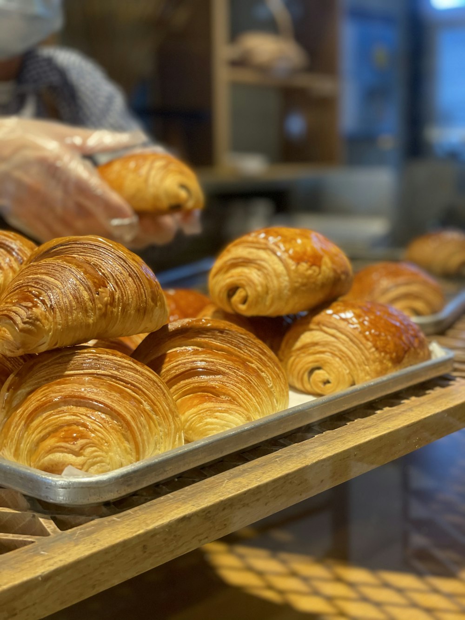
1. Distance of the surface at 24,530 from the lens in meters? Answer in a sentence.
The camera sees the surface at 24,530 at a depth of 0.611 meters.
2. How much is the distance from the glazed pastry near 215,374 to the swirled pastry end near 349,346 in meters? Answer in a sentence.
Taking depth into account, the glazed pastry near 215,374 and the swirled pastry end near 349,346 are 0.127 meters apart.
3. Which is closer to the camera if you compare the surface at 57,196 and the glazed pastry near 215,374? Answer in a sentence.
In the depth comparison of the surface at 57,196 and the glazed pastry near 215,374, the closer one is the glazed pastry near 215,374.
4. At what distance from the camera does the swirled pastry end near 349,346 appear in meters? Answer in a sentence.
Relative to the camera, the swirled pastry end near 349,346 sits at a depth of 0.776 meters.
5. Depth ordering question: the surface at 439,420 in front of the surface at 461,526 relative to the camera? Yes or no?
yes
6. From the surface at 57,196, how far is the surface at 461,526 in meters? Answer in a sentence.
A string stretched from the surface at 57,196 to the surface at 461,526 would measure 0.461 meters.
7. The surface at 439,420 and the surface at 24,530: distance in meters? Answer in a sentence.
The surface at 439,420 and the surface at 24,530 sit about 0.291 meters from each other.
